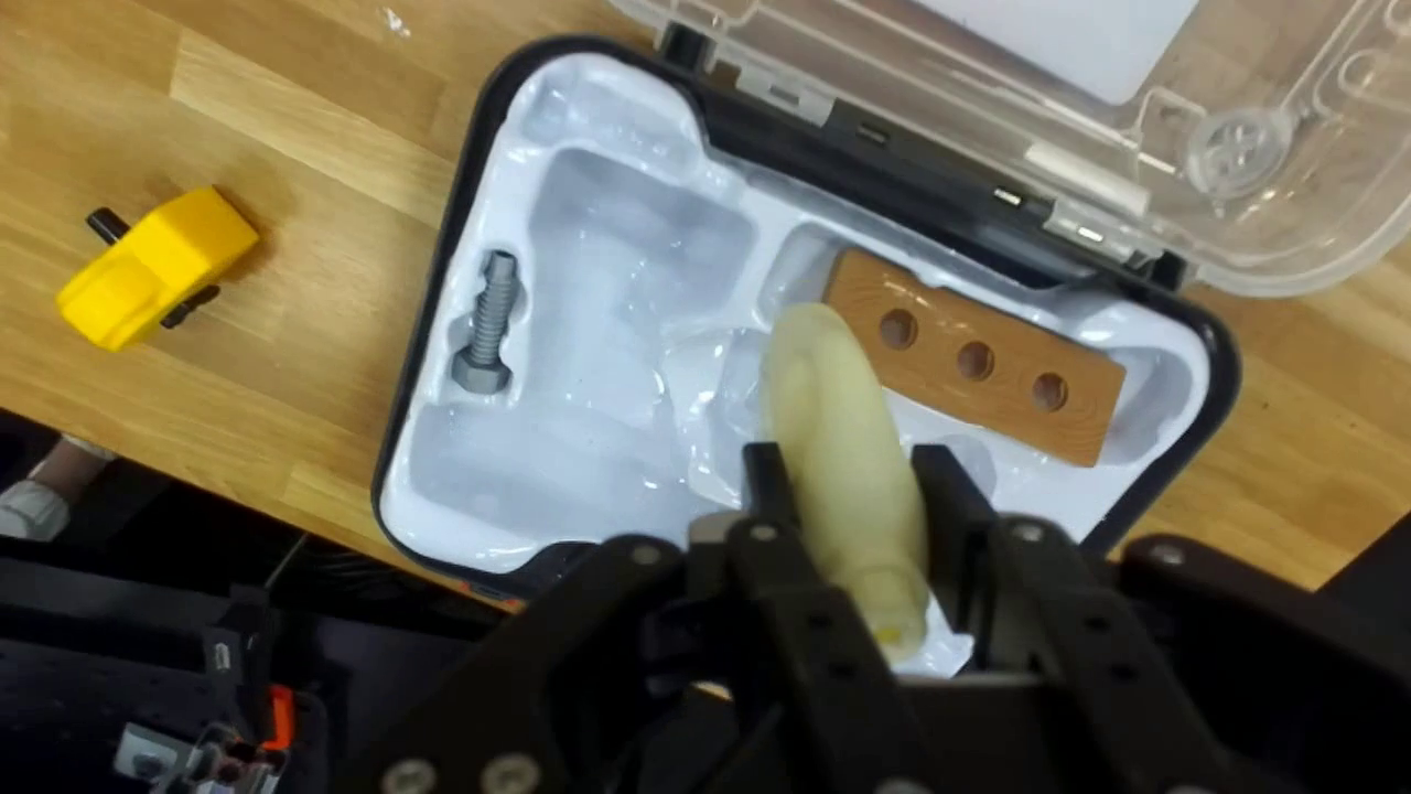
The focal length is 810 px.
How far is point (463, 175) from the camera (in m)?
0.258
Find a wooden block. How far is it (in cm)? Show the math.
Position in the image: (957, 356)
Endpoints: (944, 413), (990, 308)
Apparent size = √((990 − 944)² + (413 − 308)²) = 115 px
True size ≈ 3.9 cm
Distance from the camera = focal length × true size ÷ apparent size = 810 × 3.9 ÷ 115 = 27.5 cm
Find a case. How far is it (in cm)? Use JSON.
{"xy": [674, 180], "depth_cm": 25.7}
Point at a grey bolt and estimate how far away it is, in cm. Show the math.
Position in the image: (477, 367)
Endpoints: (479, 393), (492, 252)
Apparent size = √((492 − 479)² + (393 − 252)²) = 142 px
True size ≈ 5.0 cm
Distance from the camera = focal length × true size ÷ apparent size = 810 × 5.0 ÷ 142 = 28.5 cm
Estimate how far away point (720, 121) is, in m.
0.244
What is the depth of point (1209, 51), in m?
0.270
